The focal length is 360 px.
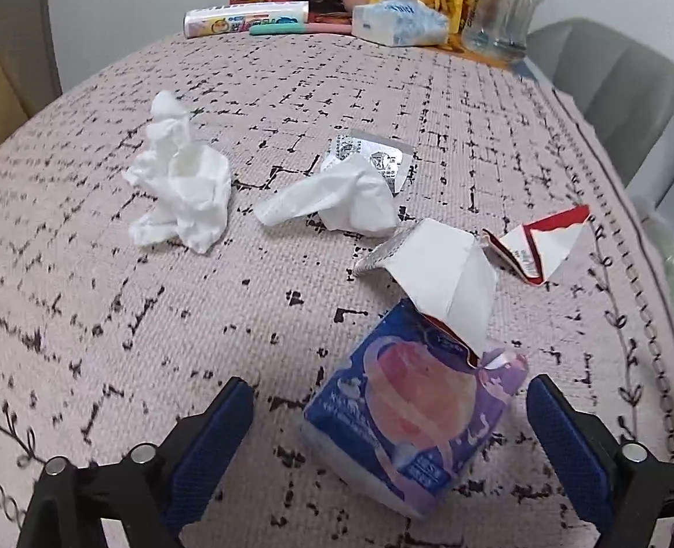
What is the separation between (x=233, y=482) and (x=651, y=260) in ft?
0.966

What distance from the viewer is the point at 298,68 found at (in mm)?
340

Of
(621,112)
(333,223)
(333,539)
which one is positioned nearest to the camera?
(333,539)

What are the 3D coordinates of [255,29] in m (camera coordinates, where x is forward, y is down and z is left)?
(0.440, -0.366, 0.136)

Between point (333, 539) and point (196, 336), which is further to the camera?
point (196, 336)

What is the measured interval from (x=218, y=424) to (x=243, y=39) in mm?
532

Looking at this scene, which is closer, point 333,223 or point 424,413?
point 424,413

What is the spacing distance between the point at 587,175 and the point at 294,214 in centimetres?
26.5

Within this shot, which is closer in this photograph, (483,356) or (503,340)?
(483,356)

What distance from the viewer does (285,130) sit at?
24.2 cm

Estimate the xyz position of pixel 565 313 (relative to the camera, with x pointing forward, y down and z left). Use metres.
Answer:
(0.152, 0.020, -0.114)

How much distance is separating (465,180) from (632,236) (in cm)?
14.5

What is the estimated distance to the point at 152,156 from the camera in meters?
0.166

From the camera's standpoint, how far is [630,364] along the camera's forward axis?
0.133m

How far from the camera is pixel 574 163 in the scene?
10.29 inches

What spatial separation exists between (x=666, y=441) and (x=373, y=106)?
1.036 ft

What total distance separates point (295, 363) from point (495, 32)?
1.990 ft

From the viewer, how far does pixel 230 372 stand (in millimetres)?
128

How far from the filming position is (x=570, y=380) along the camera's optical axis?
0.422ft

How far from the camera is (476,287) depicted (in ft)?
0.376

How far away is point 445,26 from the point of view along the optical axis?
17.90 inches

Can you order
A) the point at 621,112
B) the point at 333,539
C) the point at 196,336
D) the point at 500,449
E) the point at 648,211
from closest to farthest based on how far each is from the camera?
the point at 333,539 < the point at 500,449 < the point at 196,336 < the point at 621,112 < the point at 648,211

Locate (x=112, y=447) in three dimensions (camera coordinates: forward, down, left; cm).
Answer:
(10.3, 6.3, 8.7)
